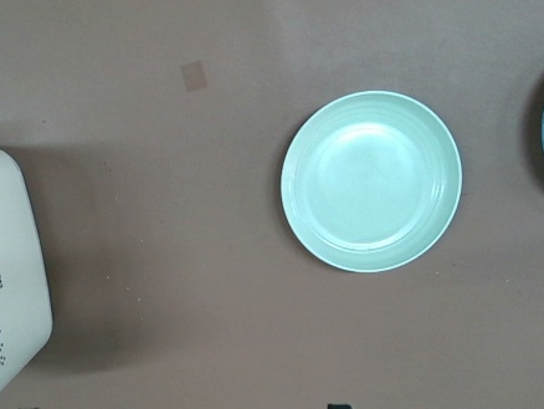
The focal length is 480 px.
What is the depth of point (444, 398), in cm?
59.5
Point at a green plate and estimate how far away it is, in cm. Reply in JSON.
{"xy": [371, 168], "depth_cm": 54.3}
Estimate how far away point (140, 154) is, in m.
0.55
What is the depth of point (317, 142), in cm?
53.6
